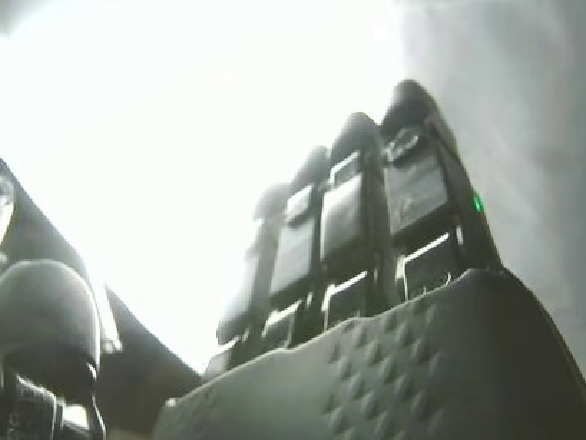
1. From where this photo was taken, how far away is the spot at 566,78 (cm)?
27.1
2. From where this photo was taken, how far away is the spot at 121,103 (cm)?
48.8
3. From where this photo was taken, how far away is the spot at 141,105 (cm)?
47.9
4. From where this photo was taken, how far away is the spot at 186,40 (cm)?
41.3
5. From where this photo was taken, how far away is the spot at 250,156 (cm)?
46.8
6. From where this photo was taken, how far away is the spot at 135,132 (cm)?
50.6
